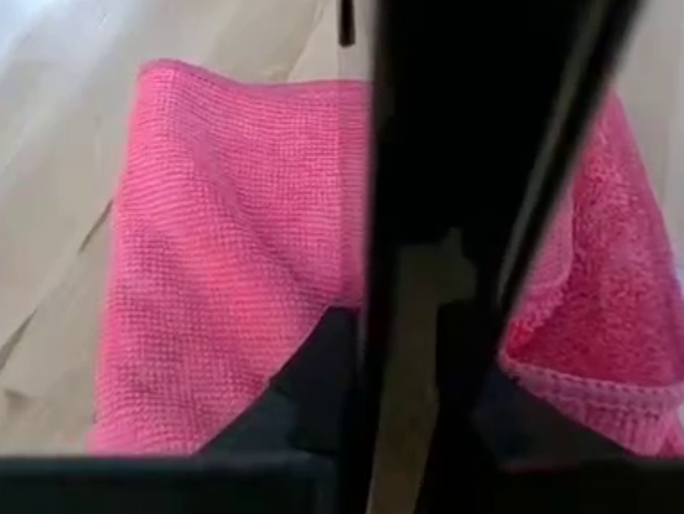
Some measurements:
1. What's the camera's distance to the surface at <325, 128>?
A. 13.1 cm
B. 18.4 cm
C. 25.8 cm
B.
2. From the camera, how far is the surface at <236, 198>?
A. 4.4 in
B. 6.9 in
B.
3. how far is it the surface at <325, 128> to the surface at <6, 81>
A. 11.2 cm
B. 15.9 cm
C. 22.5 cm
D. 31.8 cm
B.
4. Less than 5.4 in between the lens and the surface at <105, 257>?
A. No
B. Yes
A.
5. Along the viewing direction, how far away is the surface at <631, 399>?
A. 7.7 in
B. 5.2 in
B.
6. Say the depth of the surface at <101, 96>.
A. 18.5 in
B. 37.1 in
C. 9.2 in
C.
